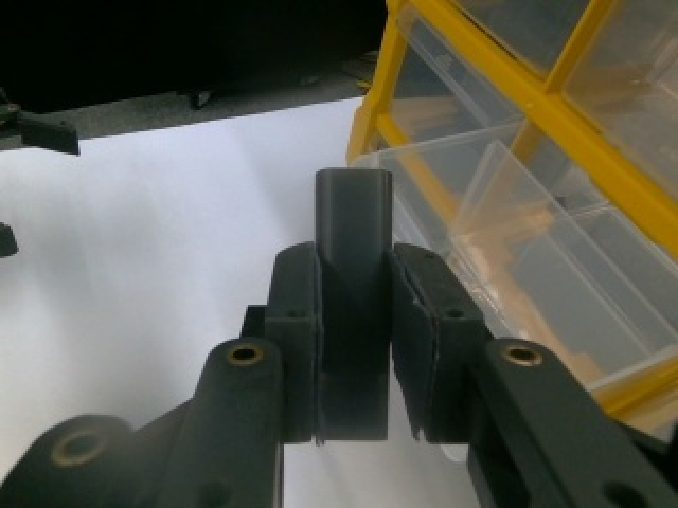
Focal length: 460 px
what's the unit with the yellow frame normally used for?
It's normally used for storing and sorting small parts.

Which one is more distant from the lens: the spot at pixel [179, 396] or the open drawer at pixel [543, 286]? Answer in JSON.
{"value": "spot at pixel [179, 396]"}

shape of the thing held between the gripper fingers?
long rectangular block

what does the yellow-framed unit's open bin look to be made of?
It looks like clear plastic.

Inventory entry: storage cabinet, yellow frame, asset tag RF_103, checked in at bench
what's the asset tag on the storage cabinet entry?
RF_103

